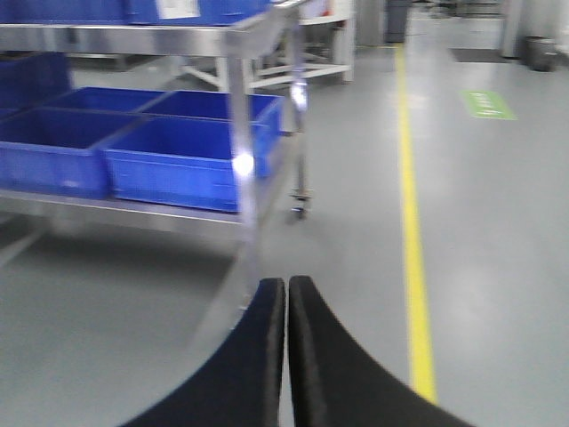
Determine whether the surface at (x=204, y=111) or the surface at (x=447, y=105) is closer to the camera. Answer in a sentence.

The nearer one is the surface at (x=204, y=111).

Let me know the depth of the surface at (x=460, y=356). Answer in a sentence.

I'd say 1.27 m.

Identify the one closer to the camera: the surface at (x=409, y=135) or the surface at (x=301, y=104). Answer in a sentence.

The surface at (x=301, y=104) is in front.

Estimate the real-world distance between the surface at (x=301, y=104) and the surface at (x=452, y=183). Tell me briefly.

0.95 m or so.

